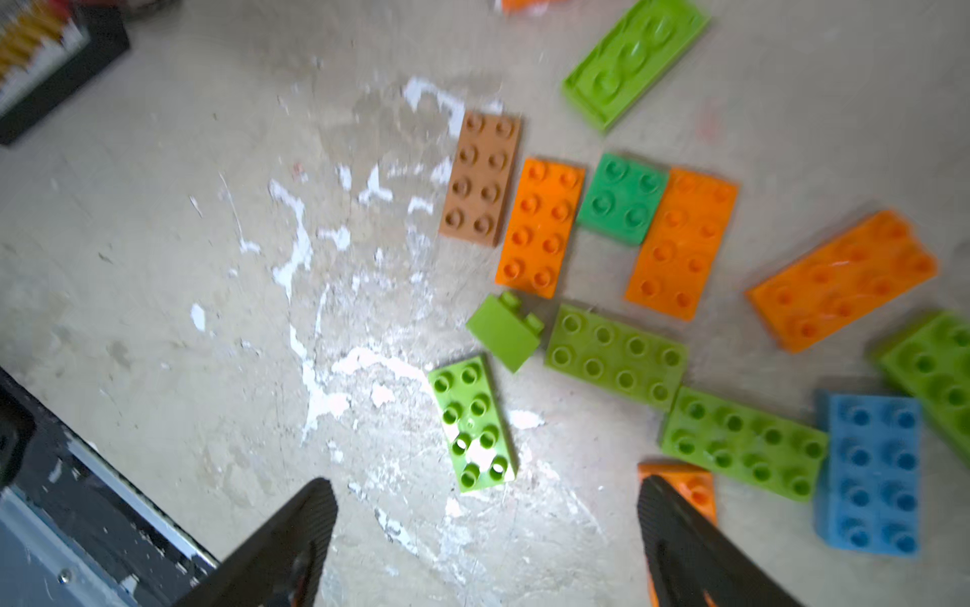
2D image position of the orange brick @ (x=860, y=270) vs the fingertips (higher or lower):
Higher
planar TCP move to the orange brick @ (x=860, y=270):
Right 16.2 centimeters, then up 3.3 centimeters
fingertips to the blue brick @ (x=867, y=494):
17.6 centimeters
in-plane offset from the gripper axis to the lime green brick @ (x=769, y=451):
Right 13.0 centimeters, then down 3.8 centimeters
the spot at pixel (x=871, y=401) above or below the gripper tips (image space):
Above
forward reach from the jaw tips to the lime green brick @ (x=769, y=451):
4.9 centimeters
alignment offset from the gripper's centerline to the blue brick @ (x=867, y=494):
Right 16.5 centimeters, then down 4.7 centimeters
